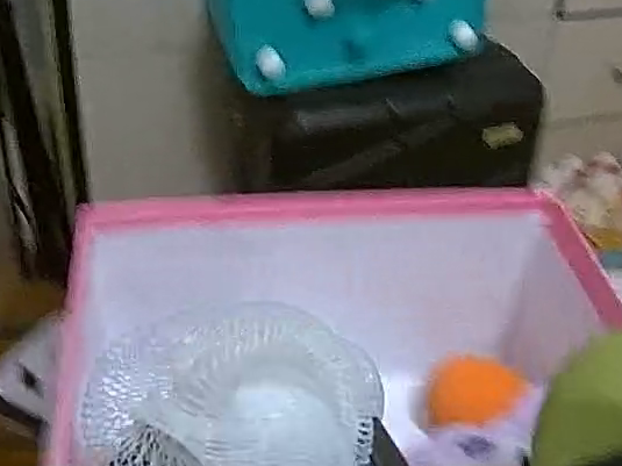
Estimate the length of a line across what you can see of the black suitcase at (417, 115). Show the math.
Physical size ≈ 35.5 cm
Edge pixels: (235, 120), (544, 113)
Size in the image = √((544 - 235)² + (120 - 113)²) = 309 px
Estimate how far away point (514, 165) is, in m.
0.985
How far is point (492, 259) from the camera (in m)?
0.367
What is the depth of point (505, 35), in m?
1.139
